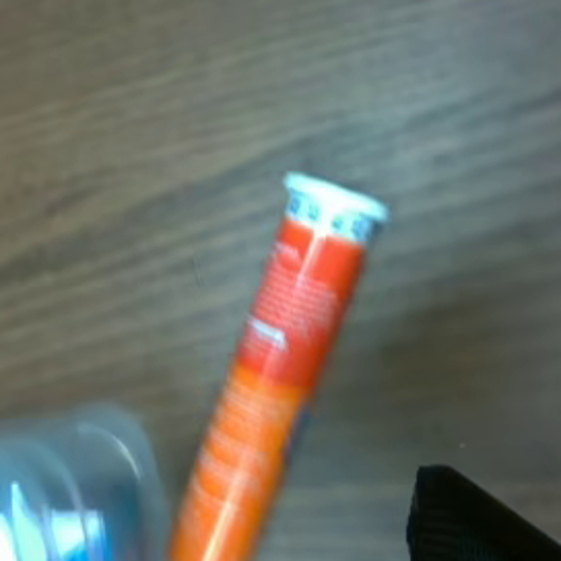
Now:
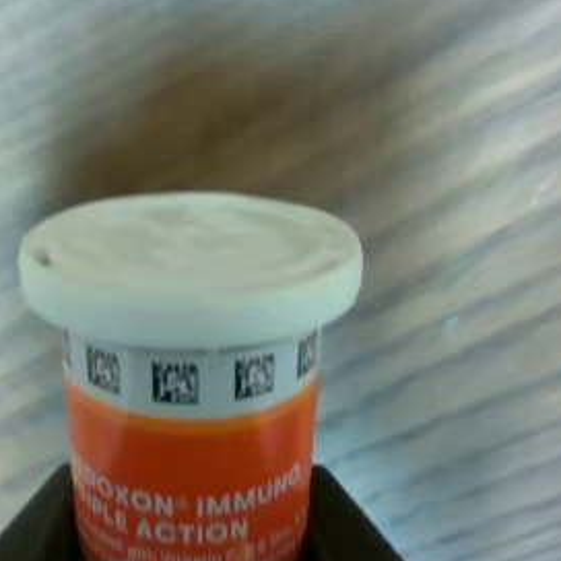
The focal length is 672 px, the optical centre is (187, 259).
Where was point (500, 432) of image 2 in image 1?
[548, 345]
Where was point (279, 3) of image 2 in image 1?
[464, 67]
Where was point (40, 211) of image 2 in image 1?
[307, 148]
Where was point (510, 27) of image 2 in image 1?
out of view
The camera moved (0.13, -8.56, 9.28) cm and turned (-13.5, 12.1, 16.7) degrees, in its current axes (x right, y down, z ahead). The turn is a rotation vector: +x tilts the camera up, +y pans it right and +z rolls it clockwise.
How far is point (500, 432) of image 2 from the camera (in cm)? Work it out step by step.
Same point in image 1: (548, 345)
Lens distortion: small
Corrected for the turn = (548, 345) rotated by (13.5, -12.1, -16.7) degrees = (373, 107)
Shift in y = 107 − 432 = -325 px
Pixels from centre = 107 − 259 = -152 px
Depth = (focal length × move down − pixels from centre × move ahead) ÷ shift = (672 × (-8.56) − (-152) × 9.28) ÷ (-325) = (-5752.32 − (-1410.56)) ÷ (-325) = -4341.76 ÷ (-325) = 13.4 cm
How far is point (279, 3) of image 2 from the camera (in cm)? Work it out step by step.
Same point in image 1: (464, 67)
Lens distortion: small
Corrected for the turn = (464, 67) rotated by (13.5, -12.1, -16.7) degrees = (239, -160)
Shift in y = -160 − 3 = -163 px
Pixels from centre = -160 − 259 = -419 px
Depth = (focal length × move down − pixels from centre × move ahead) ÷ shift = (672 × (-8.56) − (-419) × 9.28) ÷ (-163) = (-5752.32 − (-3888.32)) ÷ (-163) = -1864 ÷ (-163) = 11.4 cm
